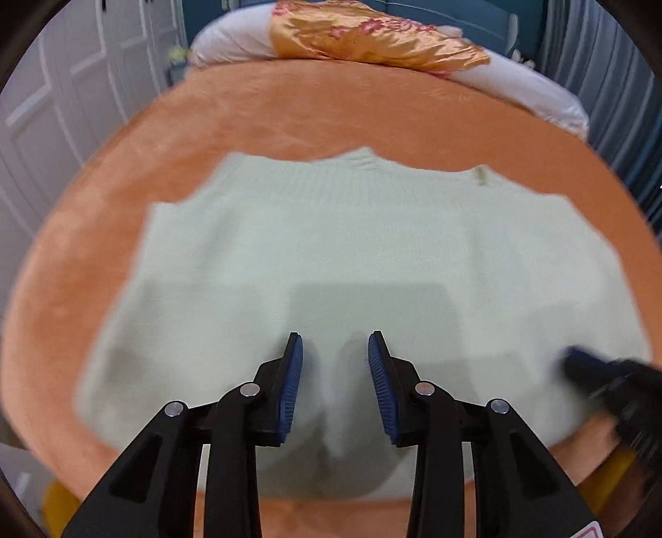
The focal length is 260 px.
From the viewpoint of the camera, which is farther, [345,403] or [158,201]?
[158,201]

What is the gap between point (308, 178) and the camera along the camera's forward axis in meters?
0.219

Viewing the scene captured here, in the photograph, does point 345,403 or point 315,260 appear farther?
point 315,260

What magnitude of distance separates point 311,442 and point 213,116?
17.88 inches

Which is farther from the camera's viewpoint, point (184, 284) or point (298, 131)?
point (298, 131)

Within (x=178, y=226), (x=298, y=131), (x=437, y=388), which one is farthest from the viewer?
(x=298, y=131)

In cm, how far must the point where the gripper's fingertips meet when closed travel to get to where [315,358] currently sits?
1.5

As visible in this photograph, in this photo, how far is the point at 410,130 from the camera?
318 millimetres

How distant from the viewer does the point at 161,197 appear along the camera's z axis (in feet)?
0.715

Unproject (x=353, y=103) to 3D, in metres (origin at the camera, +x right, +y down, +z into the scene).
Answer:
(0.035, -0.294, 0.362)

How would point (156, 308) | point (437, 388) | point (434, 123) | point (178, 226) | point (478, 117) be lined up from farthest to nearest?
1. point (478, 117)
2. point (434, 123)
3. point (178, 226)
4. point (156, 308)
5. point (437, 388)

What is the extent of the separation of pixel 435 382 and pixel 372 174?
18.7cm

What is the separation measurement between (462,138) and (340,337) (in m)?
0.370

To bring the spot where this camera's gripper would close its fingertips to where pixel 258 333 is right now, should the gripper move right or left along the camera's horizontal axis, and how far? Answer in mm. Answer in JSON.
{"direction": "left", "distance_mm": 43}

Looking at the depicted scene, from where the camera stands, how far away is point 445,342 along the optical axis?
142mm

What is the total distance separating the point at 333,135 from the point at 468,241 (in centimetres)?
21.5

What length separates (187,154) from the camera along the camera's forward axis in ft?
0.869

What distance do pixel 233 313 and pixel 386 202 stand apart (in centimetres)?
14.9

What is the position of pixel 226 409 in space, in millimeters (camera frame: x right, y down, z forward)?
(-32, 40, 65)

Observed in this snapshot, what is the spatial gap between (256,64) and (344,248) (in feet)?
2.637

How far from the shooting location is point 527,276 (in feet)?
0.559

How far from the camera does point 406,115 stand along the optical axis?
0.350m

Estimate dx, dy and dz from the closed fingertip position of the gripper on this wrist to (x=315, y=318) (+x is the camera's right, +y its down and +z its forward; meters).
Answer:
(-0.010, -0.010, 0.019)

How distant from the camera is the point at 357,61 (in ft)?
2.035

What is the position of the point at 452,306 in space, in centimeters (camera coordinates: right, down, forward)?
(7.9, 2.0, 15.6)

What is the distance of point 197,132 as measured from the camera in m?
0.299

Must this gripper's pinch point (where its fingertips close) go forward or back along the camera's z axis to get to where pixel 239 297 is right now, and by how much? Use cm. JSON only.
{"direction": "forward", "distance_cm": 2.4}
